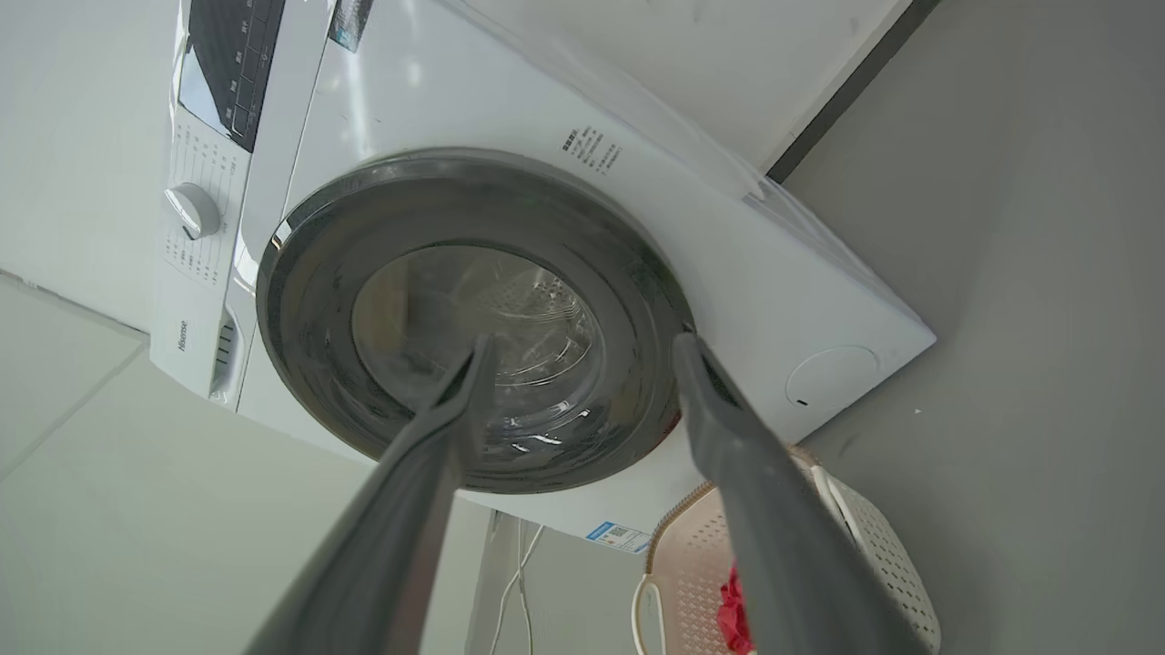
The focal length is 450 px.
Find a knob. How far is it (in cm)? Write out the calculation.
Position in the image: (192, 203)
Edge pixels: (183, 183), (206, 236)
Apparent span = √((206 − 183)² + (236 − 183)²) = 58 px
Actual span ≈ 5.4 cm
Depth = focal length × actual span / apparent span = 450 × 5.4 / 58 = 41.9 cm
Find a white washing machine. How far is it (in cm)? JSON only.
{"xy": [419, 206], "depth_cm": 39.7}
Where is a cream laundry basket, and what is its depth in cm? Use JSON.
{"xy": [689, 553], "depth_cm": 64.3}
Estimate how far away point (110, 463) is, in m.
1.09
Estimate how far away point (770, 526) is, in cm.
6.7
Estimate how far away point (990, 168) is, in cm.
59.6
